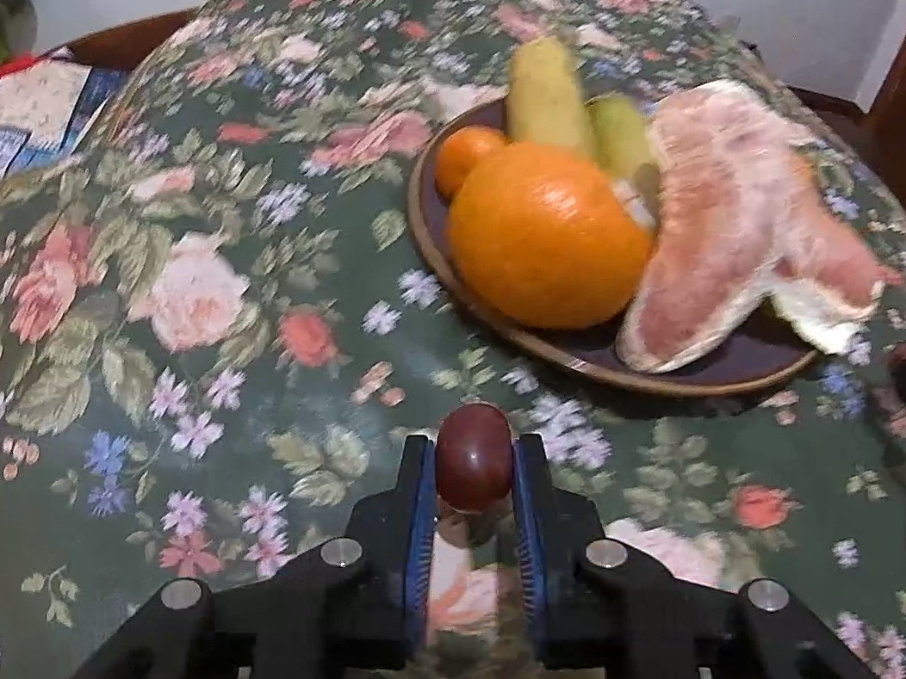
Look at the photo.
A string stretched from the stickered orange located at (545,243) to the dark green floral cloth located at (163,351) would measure 12.4 cm.
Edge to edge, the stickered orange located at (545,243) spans 6.1 cm.
